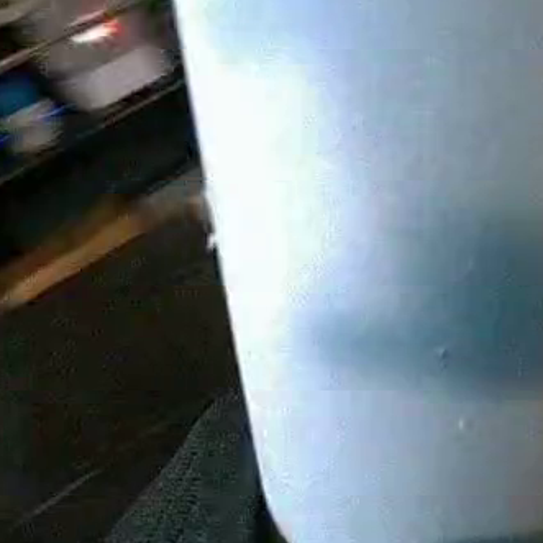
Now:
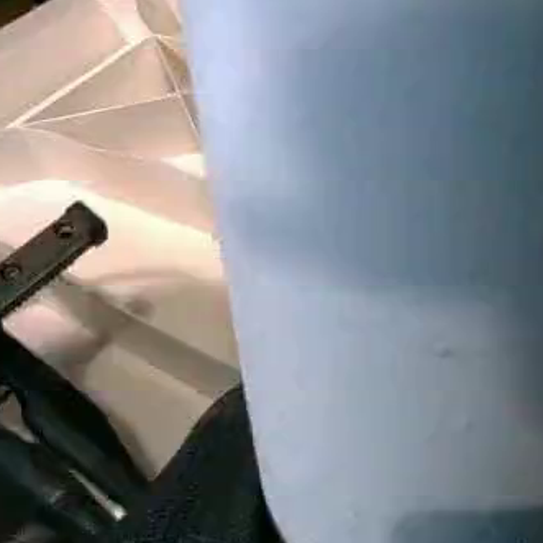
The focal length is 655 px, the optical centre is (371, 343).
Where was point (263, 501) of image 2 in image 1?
on the gripper
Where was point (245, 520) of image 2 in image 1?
on the gripper
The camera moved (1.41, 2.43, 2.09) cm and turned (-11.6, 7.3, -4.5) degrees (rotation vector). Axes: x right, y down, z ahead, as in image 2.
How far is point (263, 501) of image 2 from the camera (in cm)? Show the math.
In image 1: it moves with the camera, so can't triangulate
Depth ≈ 7.5 cm
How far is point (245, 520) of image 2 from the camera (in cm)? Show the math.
In image 1: it moves with the camera, so can't triangulate
Depth ≈ 7.1 cm
